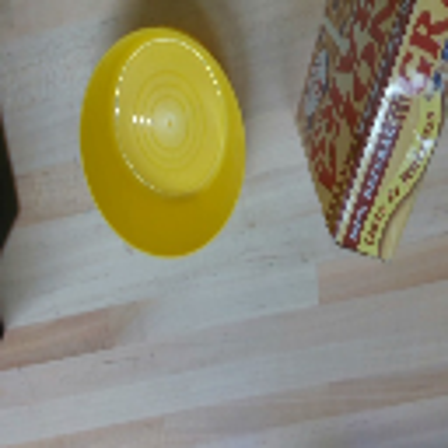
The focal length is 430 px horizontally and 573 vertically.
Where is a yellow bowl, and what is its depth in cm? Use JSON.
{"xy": [162, 131], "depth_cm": 33.3}
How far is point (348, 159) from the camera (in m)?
0.23
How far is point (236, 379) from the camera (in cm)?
42.9
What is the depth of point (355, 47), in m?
0.24
